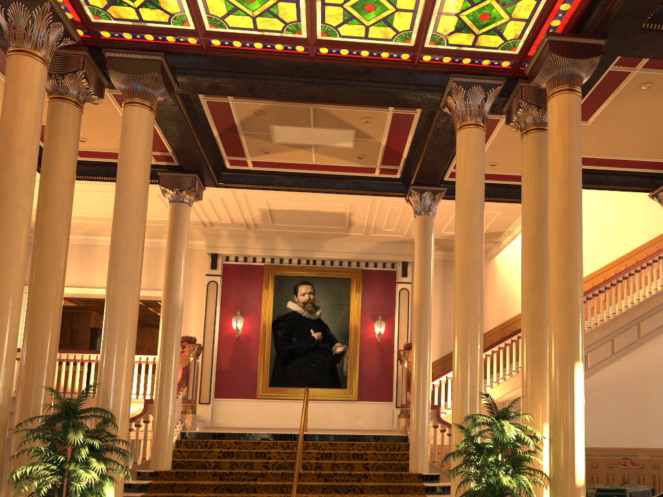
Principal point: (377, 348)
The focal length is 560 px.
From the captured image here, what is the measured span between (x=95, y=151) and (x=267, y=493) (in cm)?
642

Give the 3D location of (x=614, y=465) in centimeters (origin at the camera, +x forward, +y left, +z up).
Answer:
(888, -380, -185)

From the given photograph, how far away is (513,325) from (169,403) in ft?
30.7

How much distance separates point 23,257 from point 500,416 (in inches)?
196

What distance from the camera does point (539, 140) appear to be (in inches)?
268

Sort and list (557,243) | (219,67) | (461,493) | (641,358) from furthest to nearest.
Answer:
(641,358)
(219,67)
(461,493)
(557,243)

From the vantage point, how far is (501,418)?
5.73m

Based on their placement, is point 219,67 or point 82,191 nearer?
point 219,67

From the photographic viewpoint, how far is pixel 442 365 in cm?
1487

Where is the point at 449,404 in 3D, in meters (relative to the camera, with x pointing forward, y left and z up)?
(10.92, -1.45, -1.08)

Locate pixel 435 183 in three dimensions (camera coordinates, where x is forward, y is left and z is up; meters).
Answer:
(9.77, -0.99, 2.87)

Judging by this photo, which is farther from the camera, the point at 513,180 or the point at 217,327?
the point at 217,327

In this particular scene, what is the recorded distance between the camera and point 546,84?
622cm

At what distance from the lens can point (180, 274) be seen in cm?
947

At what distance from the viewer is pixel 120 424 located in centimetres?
605

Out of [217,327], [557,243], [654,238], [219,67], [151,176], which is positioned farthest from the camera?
[654,238]

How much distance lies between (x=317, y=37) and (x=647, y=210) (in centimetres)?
1261

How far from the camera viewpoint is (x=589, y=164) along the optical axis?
962cm

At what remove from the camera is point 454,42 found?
6.52 m

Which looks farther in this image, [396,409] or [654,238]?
[654,238]

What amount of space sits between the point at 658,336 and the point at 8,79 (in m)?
11.4

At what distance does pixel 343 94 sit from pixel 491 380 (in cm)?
863

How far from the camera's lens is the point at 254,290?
47.3 feet
